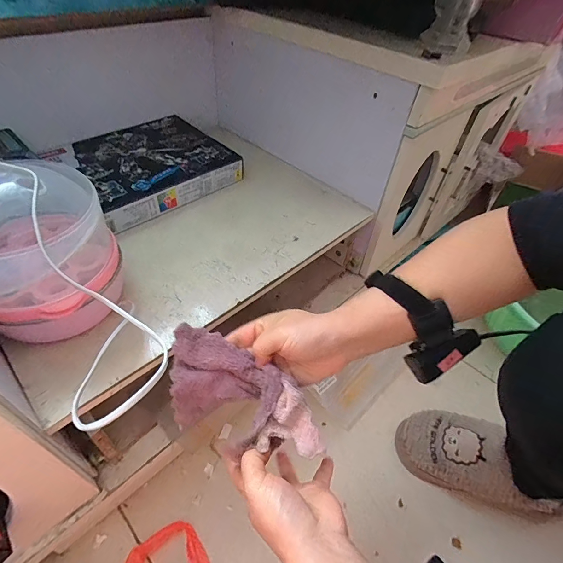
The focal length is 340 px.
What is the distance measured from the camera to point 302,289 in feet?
2.117

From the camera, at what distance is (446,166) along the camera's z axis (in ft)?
2.108

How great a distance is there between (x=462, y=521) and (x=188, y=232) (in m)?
0.582

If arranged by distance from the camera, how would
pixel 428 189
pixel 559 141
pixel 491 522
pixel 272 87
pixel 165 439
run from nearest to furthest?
pixel 165 439, pixel 491 522, pixel 272 87, pixel 428 189, pixel 559 141

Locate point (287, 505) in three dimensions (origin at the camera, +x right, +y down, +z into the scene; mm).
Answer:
(4, 169, 261)

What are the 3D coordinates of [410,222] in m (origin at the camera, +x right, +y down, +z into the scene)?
(0.278, -0.128, 0.748)

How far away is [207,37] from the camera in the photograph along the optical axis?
2.108 feet

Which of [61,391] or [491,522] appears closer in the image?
[61,391]

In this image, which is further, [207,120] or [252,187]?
[207,120]

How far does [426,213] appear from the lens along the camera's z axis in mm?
734

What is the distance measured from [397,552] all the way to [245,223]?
0.518 metres

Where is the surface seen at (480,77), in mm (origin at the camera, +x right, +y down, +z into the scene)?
(299, -307, 523)

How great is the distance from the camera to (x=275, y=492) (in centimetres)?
27.1

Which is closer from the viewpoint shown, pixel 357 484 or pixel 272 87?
pixel 357 484

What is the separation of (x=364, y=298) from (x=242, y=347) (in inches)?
5.16

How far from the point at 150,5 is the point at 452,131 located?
1.672ft

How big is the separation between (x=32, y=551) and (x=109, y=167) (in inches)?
20.01

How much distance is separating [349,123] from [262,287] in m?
0.311

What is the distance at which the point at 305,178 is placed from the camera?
64.5cm

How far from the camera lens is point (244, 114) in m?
0.693

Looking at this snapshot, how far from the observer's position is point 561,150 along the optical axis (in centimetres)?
91.4

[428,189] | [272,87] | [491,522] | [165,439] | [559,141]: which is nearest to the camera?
[165,439]

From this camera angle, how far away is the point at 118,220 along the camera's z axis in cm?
49.5
